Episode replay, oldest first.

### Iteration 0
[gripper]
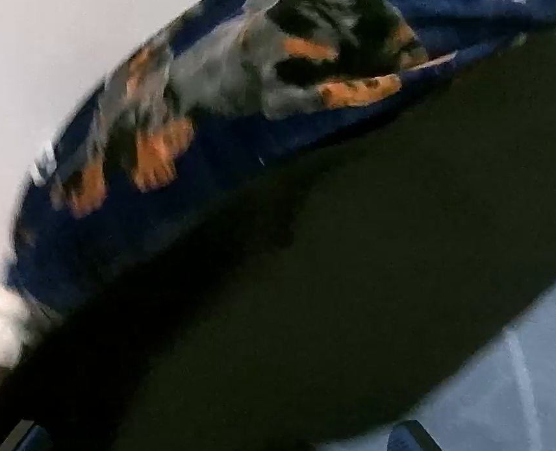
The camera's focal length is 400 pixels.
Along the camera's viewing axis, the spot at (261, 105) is 302 millimetres out.
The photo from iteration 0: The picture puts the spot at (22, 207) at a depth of 531 millimetres.

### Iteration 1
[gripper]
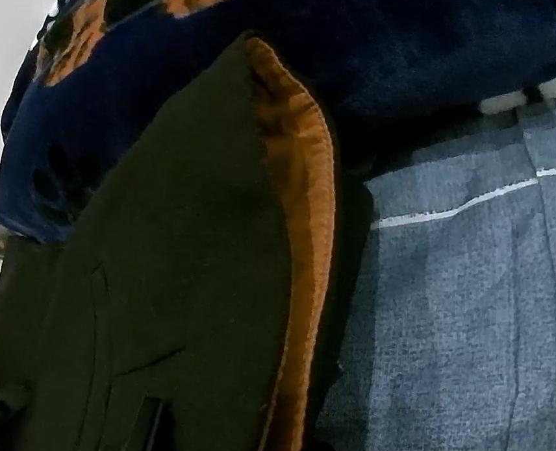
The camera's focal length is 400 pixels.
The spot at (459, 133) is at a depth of 115 millimetres.
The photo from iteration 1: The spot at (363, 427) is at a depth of 83 millimetres.
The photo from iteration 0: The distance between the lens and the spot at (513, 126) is 256 millimetres.
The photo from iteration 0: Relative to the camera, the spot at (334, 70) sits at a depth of 290 millimetres.
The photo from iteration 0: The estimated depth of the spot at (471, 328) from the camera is 199 millimetres.
